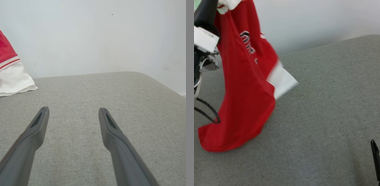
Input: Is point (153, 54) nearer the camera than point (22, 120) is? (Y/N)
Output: N
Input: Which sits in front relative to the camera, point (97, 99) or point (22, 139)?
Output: Point (22, 139)
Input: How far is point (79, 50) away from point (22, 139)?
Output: 0.595m
